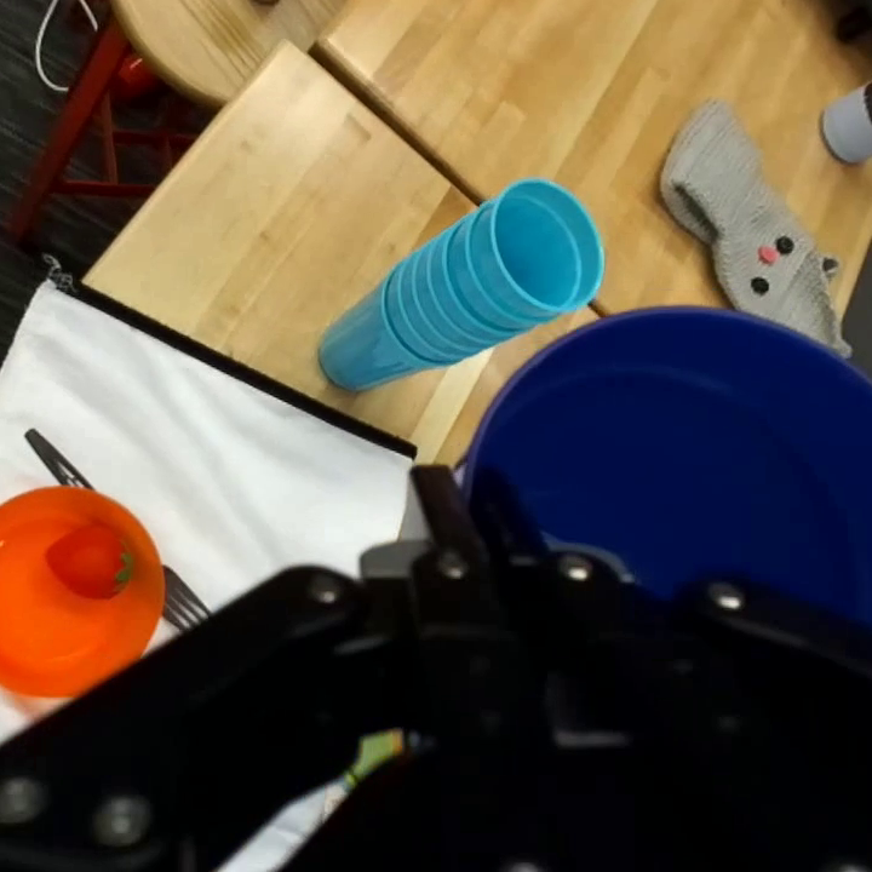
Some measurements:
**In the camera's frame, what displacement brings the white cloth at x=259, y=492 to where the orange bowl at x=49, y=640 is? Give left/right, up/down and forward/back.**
left 0.121 meters, down 0.083 meters, back 0.085 meters

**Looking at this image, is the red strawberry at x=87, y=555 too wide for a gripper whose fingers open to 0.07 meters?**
no

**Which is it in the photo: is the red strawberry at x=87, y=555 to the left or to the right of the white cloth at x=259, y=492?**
left

